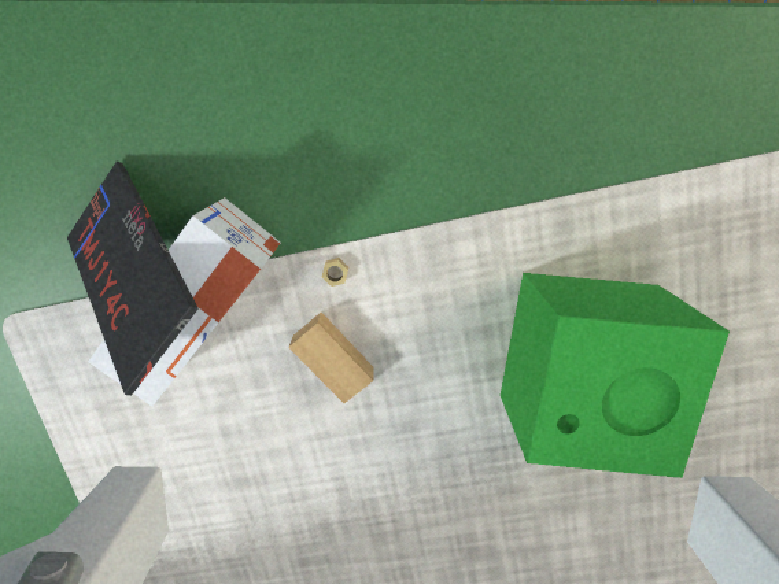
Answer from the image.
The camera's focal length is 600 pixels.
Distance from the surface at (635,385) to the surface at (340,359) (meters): 0.144 metres
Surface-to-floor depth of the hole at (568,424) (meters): 0.004 metres
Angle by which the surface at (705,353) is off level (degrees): 0°
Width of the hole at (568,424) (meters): 0.010 metres
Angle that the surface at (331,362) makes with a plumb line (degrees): 90°
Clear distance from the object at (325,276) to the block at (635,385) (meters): 0.092 metres
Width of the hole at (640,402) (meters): 0.034 metres
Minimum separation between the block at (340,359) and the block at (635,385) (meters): 0.074 metres
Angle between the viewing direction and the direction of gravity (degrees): 17°
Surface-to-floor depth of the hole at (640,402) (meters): 0.003 metres
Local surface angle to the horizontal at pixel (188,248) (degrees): 0°
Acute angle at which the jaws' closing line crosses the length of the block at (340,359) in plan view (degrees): 48°
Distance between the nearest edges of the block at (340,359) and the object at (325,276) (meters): 0.018 metres
